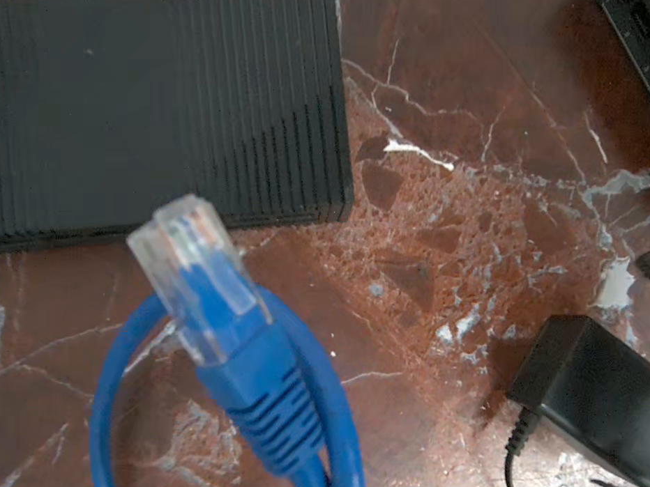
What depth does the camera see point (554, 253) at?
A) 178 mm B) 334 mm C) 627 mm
A
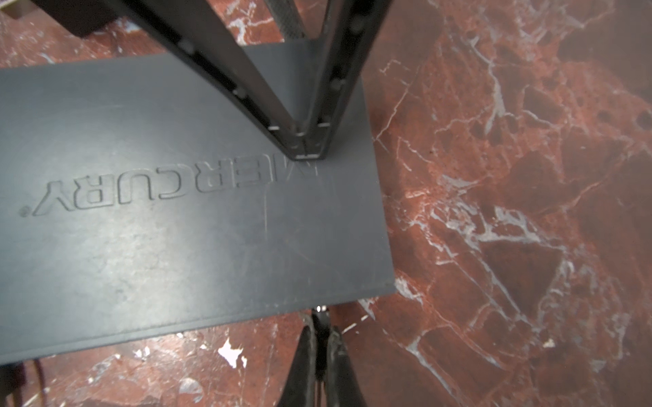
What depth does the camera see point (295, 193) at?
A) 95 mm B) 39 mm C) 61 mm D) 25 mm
A
